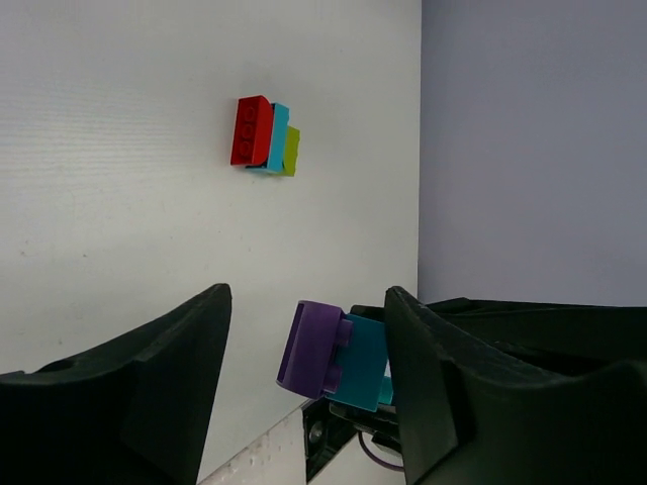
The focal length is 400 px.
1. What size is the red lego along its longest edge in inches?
around 2.4 inches
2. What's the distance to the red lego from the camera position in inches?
around 13.9 inches
